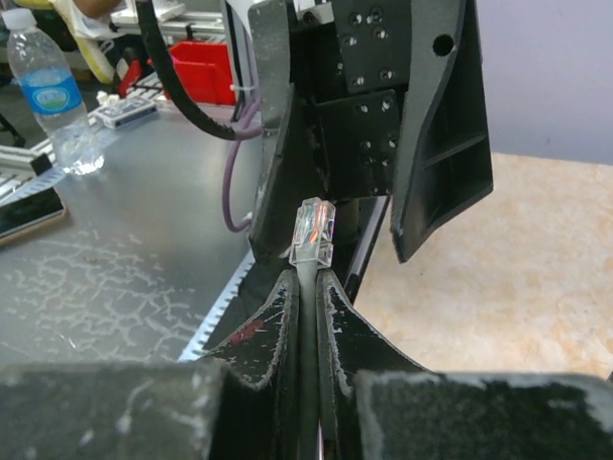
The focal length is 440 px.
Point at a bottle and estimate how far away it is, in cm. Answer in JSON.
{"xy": [36, 61], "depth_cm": 54.5}
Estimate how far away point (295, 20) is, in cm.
20.1
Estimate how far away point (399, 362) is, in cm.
7.6
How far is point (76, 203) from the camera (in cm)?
58.3
